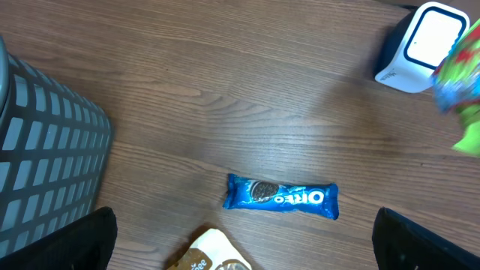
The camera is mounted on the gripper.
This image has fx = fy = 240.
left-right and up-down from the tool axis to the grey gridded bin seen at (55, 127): 183 mm to the left, 25 mm down.
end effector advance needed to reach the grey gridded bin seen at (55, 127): 146 mm.
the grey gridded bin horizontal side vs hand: Left.
